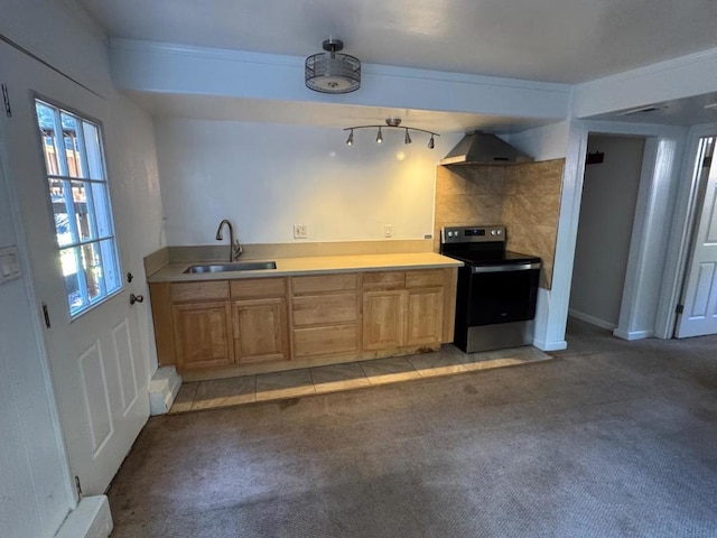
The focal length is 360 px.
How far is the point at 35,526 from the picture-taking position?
1212mm

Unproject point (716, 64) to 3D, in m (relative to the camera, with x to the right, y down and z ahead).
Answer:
(2.06, -1.18, 2.06)

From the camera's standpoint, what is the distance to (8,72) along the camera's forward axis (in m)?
1.21

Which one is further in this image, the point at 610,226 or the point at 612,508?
the point at 610,226

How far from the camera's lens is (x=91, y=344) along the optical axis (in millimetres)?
1659

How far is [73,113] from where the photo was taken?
5.31 feet

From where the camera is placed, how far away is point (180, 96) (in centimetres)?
223

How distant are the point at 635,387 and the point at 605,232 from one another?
72.3 inches

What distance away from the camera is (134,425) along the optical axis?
208 cm

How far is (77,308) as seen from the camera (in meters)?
1.58

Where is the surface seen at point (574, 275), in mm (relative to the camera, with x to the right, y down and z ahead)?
(2590, 74, 4305)

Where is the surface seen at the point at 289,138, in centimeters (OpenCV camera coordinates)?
(-60, -113, 310)

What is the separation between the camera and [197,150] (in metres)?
2.93

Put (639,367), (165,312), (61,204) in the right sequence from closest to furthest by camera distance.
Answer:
(61,204), (165,312), (639,367)

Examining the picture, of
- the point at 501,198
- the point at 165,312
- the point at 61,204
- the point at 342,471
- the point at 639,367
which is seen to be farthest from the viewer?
the point at 501,198

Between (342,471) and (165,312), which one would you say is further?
(165,312)

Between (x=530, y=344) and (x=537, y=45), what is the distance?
252 cm

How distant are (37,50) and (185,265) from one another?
1.77m

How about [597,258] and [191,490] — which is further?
[597,258]

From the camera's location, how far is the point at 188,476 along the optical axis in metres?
1.82

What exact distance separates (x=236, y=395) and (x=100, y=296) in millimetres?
1181

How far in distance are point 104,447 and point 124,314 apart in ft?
2.27

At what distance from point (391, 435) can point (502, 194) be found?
269 cm
